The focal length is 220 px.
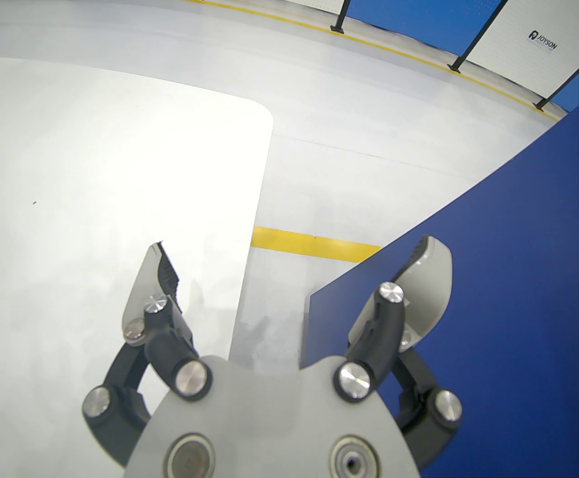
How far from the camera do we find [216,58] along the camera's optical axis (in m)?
1.402

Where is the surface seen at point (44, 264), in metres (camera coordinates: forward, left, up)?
(0.186, 0.220, -0.030)

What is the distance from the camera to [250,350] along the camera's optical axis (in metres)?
0.757

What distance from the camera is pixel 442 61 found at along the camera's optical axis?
2064 millimetres

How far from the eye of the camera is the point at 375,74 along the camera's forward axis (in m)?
1.676

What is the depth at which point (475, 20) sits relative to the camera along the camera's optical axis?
66.29 inches

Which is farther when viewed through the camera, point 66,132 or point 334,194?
point 334,194

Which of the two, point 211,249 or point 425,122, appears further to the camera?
point 425,122

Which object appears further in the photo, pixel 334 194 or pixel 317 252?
pixel 334 194

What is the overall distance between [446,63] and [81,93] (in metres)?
3.105

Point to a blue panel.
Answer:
(497, 227)

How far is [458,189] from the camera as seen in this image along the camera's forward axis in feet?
4.232

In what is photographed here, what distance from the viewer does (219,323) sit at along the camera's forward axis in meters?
0.194

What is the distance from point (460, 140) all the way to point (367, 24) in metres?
1.611

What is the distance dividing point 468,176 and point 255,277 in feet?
5.035

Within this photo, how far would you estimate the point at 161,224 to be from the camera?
22.6 cm

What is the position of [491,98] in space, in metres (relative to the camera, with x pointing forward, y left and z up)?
(1.963, -2.093, 1.334)

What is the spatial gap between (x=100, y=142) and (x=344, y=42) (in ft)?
7.739
